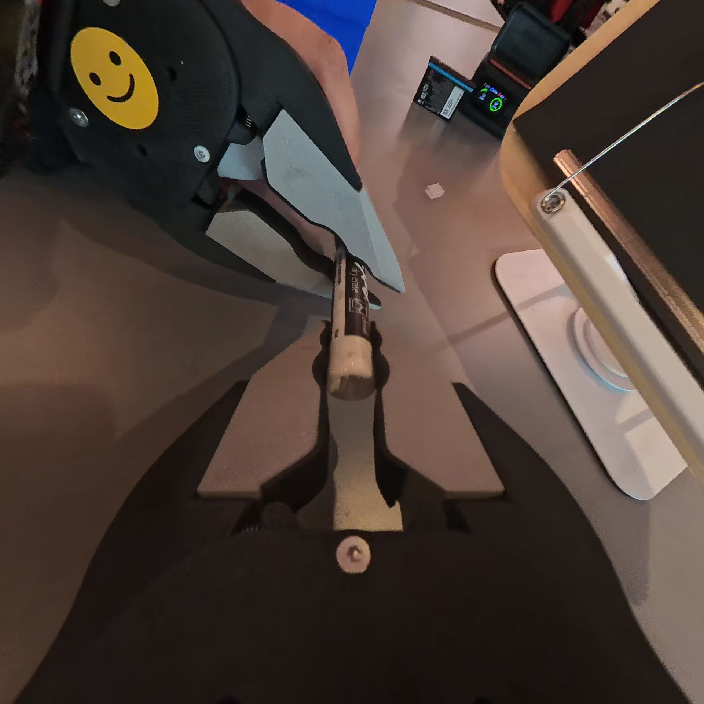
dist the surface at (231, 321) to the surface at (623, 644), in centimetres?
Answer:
18.6
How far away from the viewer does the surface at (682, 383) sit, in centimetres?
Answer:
13.8
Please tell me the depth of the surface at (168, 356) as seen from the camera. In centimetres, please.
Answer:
15.9
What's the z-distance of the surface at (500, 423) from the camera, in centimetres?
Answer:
8.0
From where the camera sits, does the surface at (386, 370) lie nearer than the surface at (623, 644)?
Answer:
no
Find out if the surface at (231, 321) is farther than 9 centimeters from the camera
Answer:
yes
